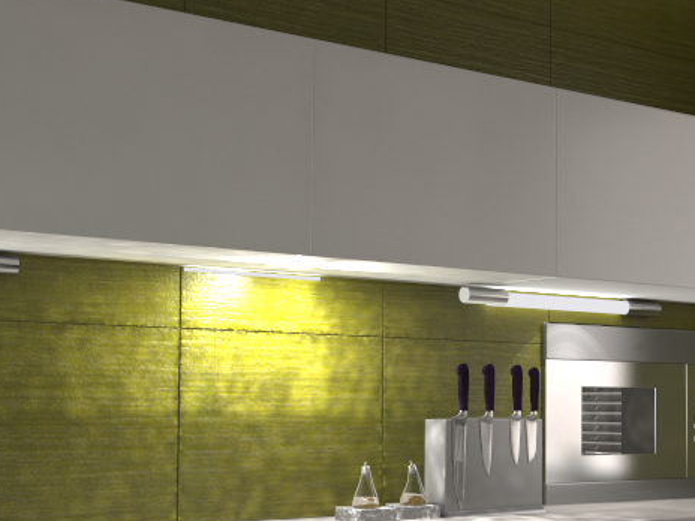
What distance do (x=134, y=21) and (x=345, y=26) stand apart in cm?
77

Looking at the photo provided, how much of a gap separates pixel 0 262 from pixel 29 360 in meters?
0.20

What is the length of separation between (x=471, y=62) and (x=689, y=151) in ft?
1.92

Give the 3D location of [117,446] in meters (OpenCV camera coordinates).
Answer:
(-0.47, 0.38, 2.73)

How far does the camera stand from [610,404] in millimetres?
3480

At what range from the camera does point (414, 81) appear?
2802mm

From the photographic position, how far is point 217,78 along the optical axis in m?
2.55

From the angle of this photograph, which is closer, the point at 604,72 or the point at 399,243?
the point at 399,243

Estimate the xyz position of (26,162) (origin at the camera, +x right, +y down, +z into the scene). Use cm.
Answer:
(-54, -16, 233)

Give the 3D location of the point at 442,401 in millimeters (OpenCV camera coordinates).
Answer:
(230, 342, 3190)

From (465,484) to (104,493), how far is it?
824 mm

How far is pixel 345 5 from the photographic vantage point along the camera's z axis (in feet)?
10.3

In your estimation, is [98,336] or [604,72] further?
[604,72]

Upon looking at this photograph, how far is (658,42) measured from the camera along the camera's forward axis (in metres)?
3.71

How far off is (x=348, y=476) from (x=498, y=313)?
0.59 m

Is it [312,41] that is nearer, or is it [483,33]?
[312,41]

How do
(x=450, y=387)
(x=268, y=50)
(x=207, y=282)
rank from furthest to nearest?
(x=450, y=387)
(x=207, y=282)
(x=268, y=50)

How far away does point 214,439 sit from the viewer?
9.35ft

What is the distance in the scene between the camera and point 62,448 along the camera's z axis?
2.66 m

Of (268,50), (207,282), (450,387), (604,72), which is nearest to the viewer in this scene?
(268,50)

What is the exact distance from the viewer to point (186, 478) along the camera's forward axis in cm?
280

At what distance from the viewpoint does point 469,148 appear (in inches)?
113

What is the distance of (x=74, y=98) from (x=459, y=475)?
1232 millimetres
